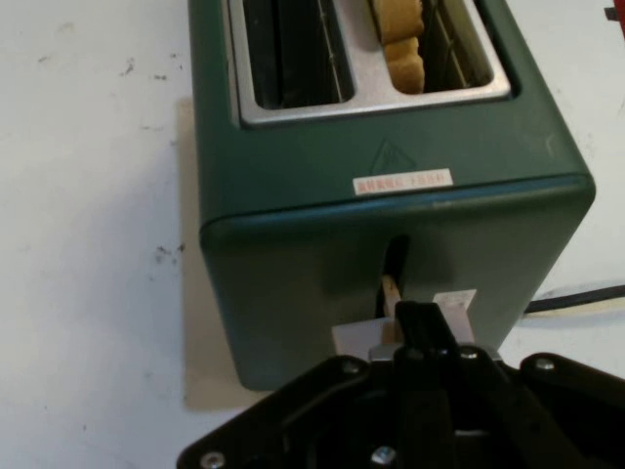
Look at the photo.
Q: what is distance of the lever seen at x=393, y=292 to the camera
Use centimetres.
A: The camera is 20.6 cm from the lever seen at x=393, y=292.
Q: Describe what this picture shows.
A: A black robotic gripper reaches toward the front of a dark green toaster with bread in one slot, standing on a white surface.
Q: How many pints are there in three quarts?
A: There are six pints in three quarts.
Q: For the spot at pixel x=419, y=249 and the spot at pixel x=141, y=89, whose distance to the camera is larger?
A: I think the spot at pixel x=141, y=89.
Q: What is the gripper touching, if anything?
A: The gripper is at the lever on the front of the toaster.
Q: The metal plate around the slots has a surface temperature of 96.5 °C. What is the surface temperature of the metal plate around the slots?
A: 96.5 °C
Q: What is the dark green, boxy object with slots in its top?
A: It is a toaster.
